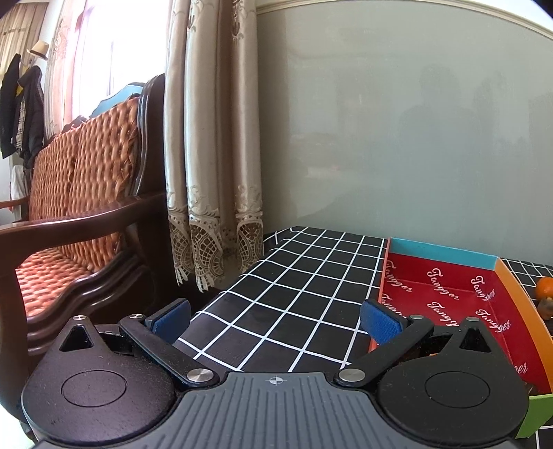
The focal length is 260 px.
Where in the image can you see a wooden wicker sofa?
(68, 214)

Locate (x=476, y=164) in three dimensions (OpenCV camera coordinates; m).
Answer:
(0.396, -0.146, 0.380)

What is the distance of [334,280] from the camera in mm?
332

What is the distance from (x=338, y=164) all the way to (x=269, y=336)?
401mm

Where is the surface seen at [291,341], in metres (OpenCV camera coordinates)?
(0.015, 0.096, 0.229)

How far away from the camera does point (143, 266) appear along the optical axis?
59.2cm

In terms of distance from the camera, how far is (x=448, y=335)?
0.077 metres

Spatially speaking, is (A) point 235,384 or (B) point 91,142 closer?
(A) point 235,384

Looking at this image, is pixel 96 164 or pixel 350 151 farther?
pixel 96 164

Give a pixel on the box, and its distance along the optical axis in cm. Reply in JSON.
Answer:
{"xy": [449, 290], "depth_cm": 28.6}

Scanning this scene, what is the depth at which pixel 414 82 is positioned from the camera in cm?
38.6

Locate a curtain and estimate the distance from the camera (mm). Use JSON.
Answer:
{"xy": [214, 173], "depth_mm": 499}

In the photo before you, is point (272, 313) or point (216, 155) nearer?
point (272, 313)

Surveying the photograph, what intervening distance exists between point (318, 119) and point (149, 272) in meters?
0.542

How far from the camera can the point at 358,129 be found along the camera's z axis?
18.64 inches

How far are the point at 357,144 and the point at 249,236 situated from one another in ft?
1.000

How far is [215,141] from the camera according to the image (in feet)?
1.594

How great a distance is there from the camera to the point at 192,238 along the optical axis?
1.721 feet

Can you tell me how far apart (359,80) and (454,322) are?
1.533 ft

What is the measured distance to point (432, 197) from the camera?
446 mm
